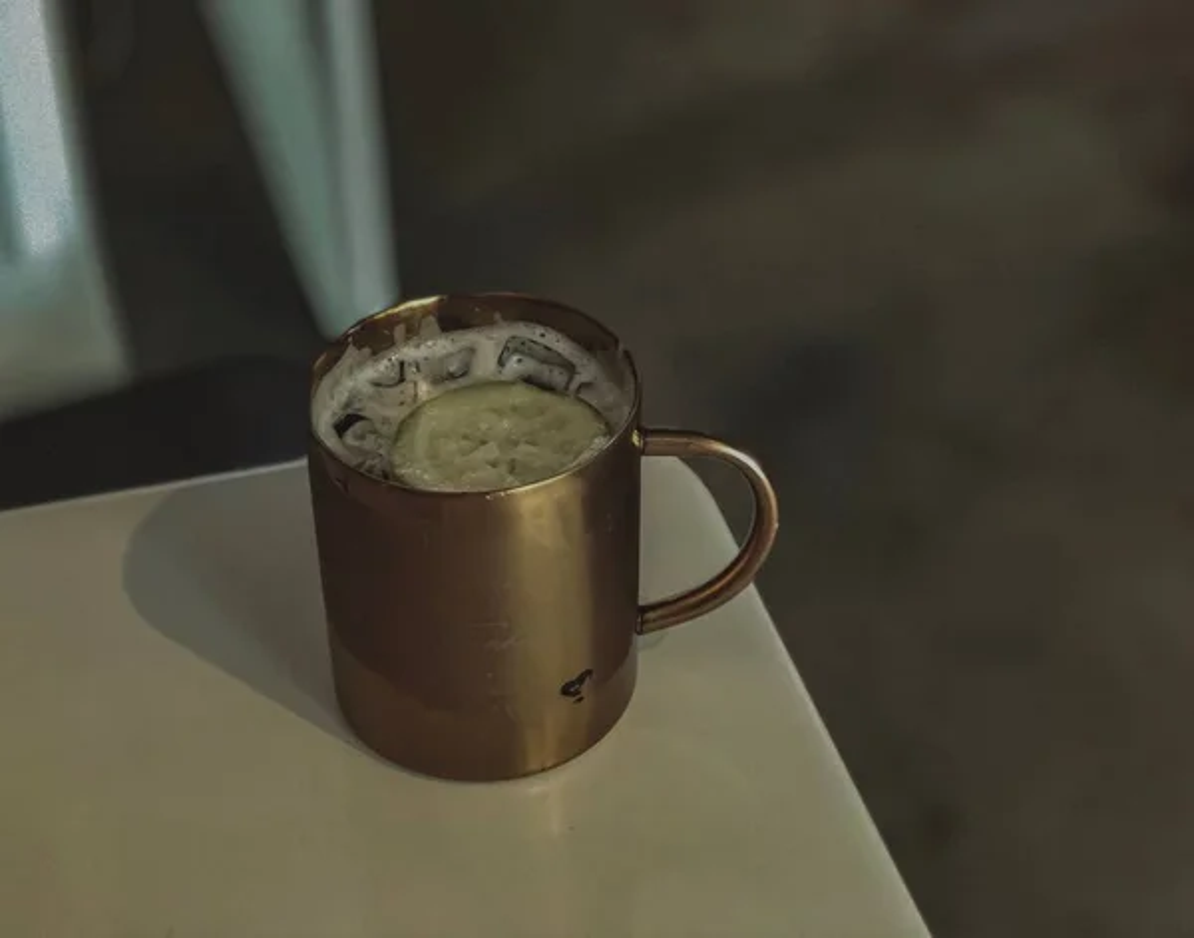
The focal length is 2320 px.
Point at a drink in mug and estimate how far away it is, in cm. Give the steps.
Pixel: (492, 532)
Edges: (480, 297), (504, 775)
Size in the image = √((504 - 480)² + (775 - 297)²) = 479 px
True size ≈ 12.2 cm
Depth = focal length × true size / size in the image = 2320 × 12.2 / 479 = 59.1 cm
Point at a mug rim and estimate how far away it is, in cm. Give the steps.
Pixel: (486, 295)
Edges: (311, 391), (641, 395)
Size in the image = √((641 - 311)² + (395 - 391)²) = 330 px
True size ≈ 8.5 cm
Depth = focal length × true size / size in the image = 2320 × 8.5 / 330 = 59.8 cm
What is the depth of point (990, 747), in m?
0.84
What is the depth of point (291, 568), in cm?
67.5
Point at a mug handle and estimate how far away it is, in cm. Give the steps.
Pixel: (745, 554)
Edges: (703, 614), (723, 443)
Size in the image = √((723 - 703)² + (614 - 443)²) = 172 px
True size ≈ 4.5 cm
Depth = focal length × true size / size in the image = 2320 × 4.5 / 172 = 60.7 cm
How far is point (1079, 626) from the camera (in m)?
0.85
